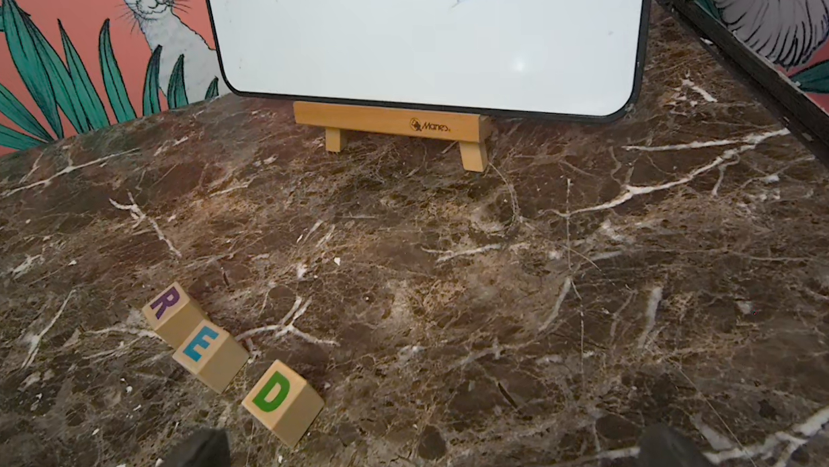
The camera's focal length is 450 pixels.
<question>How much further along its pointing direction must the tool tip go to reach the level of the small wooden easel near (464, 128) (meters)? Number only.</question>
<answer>0.277</answer>
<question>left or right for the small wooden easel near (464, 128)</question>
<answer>right</answer>
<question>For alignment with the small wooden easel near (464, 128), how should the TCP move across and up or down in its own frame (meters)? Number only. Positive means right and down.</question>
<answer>0.026, 0.034</answer>
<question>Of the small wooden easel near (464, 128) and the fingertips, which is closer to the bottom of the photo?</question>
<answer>the fingertips</answer>
